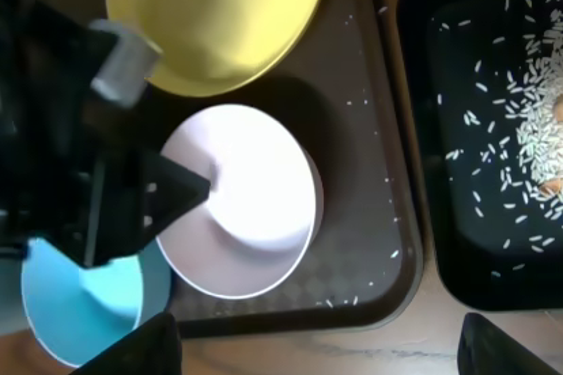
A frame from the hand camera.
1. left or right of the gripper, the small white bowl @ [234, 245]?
Left, as far as I can tell.
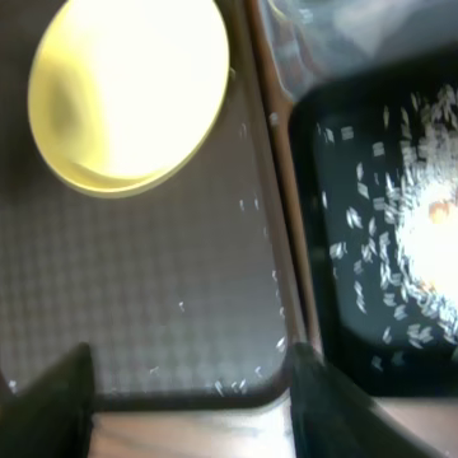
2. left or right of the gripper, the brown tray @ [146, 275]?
Left, as far as I can tell.
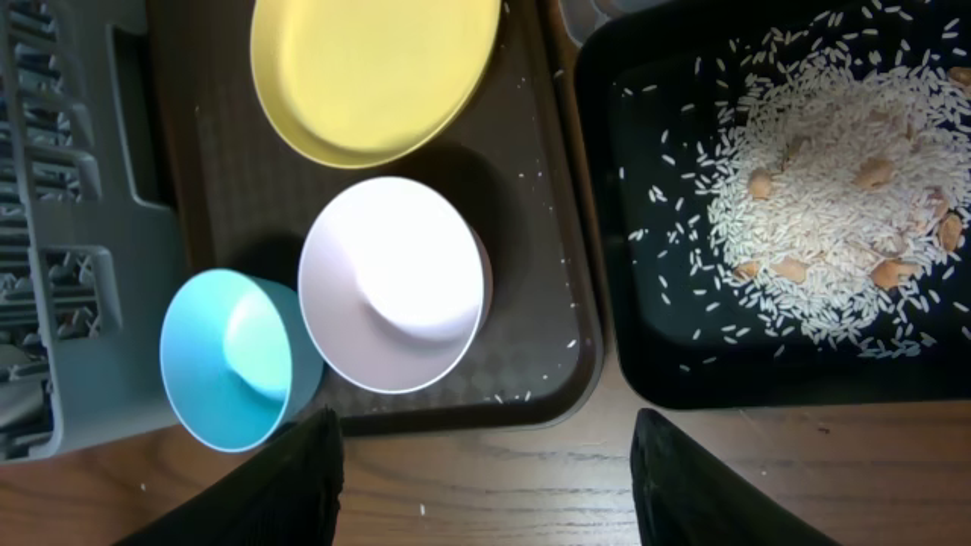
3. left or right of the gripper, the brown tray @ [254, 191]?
Left, as far as I can tell.
